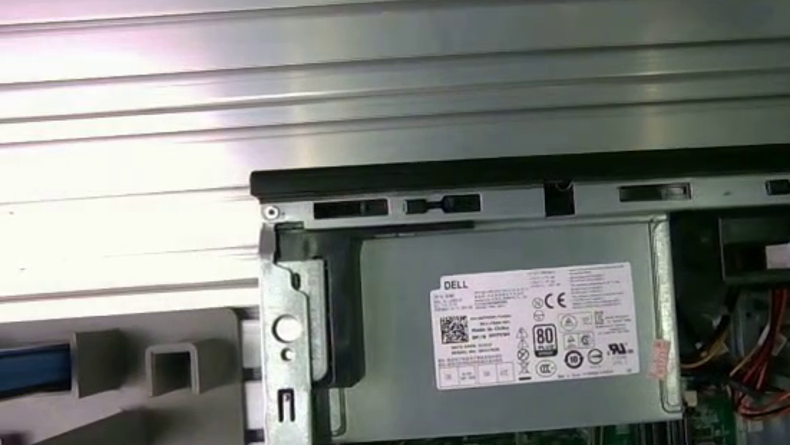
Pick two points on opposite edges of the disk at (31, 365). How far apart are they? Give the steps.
Physical size ~ 2.4 cm
Opposite edges: (30, 347), (34, 392)
Size in the image = sqrt((34 - 30)**2 + (392 - 347)**2) = 45 px
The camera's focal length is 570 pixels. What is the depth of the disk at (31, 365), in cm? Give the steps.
Depth = focal length * physical size / size in the image = 570 * 2.4 / 45 = 30.4 cm
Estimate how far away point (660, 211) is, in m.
0.212
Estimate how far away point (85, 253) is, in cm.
36.9
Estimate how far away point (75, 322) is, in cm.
36.4
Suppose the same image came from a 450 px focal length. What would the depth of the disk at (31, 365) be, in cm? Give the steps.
Depth = focal length * physical size / size in the image = 450 * 2.4 / 45 = 24.0 cm
